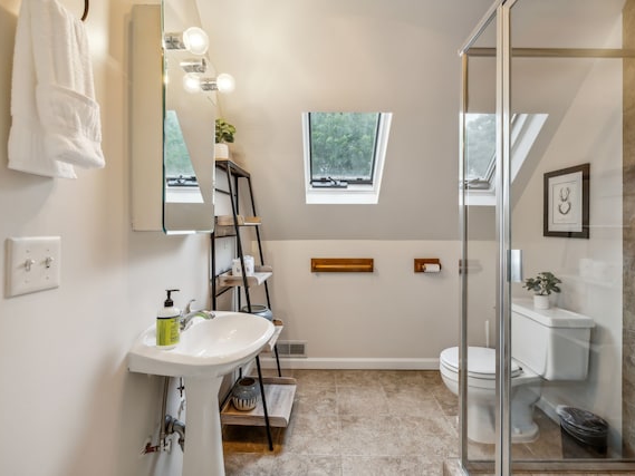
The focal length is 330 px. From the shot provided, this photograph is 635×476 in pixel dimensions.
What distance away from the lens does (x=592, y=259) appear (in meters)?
1.52

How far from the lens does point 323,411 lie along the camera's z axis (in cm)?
217

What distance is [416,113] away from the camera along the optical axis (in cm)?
214

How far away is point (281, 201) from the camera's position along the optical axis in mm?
2596

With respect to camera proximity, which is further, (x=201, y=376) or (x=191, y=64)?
(x=191, y=64)

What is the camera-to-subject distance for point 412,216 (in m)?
2.66

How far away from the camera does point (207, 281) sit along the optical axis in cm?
193

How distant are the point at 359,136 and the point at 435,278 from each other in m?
1.35

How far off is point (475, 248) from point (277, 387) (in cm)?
160

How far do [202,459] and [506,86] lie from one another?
6.06ft

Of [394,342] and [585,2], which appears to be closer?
[585,2]

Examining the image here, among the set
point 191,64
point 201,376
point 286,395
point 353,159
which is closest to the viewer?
point 201,376

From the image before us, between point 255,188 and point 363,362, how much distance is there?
173cm

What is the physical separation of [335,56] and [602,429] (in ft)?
7.67

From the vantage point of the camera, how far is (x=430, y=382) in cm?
259

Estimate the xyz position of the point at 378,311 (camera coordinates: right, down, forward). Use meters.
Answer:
(0.53, 0.64, 2.83)

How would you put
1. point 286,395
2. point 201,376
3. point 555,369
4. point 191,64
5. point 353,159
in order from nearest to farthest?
1. point 201,376
2. point 191,64
3. point 555,369
4. point 286,395
5. point 353,159

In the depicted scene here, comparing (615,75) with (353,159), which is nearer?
(615,75)

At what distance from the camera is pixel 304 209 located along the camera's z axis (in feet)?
8.64

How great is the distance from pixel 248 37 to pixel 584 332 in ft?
7.68

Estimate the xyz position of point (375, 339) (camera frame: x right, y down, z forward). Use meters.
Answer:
(0.51, 0.88, 2.84)

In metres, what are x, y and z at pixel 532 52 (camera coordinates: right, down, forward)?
(0.96, -0.83, 1.44)

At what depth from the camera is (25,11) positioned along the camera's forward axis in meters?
0.67
